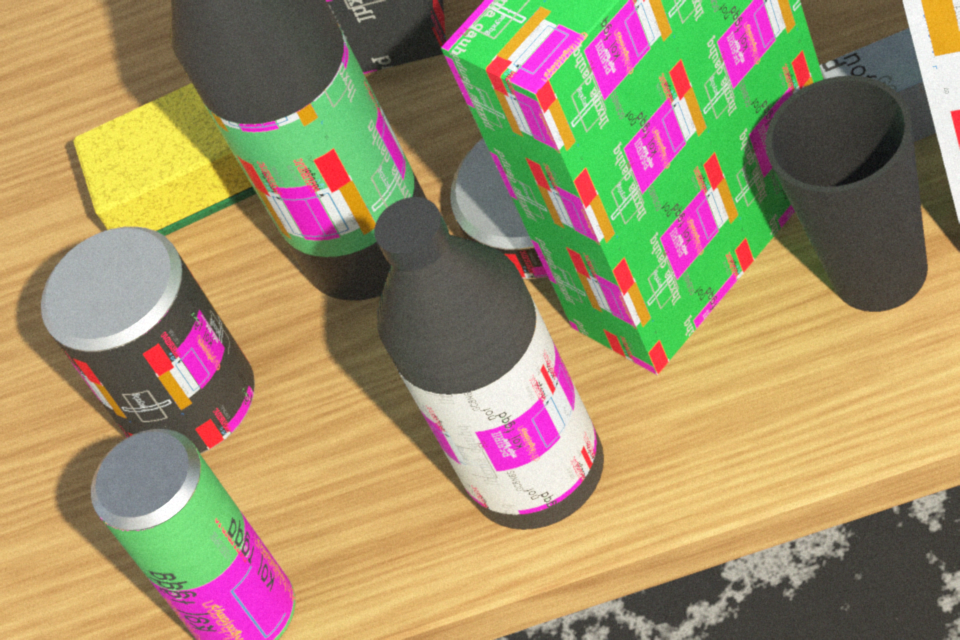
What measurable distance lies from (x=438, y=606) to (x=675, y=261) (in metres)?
0.200

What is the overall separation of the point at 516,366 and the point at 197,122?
13.12 inches

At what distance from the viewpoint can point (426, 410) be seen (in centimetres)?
123.2

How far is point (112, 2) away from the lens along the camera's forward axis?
159.5 cm

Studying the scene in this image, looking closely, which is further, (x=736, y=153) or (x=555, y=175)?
(x=736, y=153)

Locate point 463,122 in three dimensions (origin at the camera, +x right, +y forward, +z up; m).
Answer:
(-0.009, 1.460, 0.107)

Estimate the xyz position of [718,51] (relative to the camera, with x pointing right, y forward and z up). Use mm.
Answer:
(110, 1246, 124)

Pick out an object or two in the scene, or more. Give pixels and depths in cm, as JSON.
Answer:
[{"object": "sponge", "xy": [161, 165], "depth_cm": 145.1}, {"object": "can", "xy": [147, 337], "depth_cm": 130.3}]

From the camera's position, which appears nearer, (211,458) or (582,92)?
(582,92)

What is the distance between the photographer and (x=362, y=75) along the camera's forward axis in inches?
52.41

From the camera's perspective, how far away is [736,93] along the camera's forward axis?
4.175ft

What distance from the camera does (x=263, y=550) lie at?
4.190ft

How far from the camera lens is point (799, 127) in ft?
4.159

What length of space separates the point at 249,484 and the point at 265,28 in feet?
0.802

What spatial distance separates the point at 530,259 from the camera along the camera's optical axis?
4.481 ft

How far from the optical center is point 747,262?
4.415ft

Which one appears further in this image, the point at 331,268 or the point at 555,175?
the point at 331,268

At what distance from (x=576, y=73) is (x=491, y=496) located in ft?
0.729
